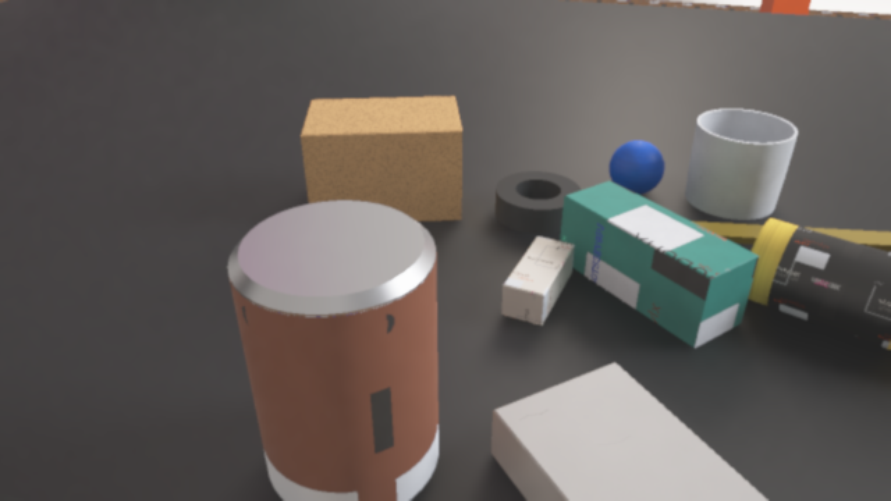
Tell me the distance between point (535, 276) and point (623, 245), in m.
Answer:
0.05 m.
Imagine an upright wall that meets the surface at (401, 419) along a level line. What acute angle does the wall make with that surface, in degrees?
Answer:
0°.
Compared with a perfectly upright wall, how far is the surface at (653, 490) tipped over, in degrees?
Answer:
90°.
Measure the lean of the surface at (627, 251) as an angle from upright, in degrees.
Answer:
0°.
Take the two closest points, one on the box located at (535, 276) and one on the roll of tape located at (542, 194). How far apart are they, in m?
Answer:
0.04 m.
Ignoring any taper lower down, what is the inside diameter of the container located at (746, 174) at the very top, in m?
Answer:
0.06 m.
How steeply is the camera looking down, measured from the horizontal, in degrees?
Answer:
32°.
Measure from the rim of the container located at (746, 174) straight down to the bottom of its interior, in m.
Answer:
0.05 m.
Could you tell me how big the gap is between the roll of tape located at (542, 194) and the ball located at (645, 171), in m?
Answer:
0.03 m.
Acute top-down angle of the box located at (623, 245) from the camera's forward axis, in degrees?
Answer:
33°.
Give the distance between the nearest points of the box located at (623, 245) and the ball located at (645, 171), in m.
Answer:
0.06 m.
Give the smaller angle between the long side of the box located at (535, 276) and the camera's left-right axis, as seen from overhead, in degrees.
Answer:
65°.
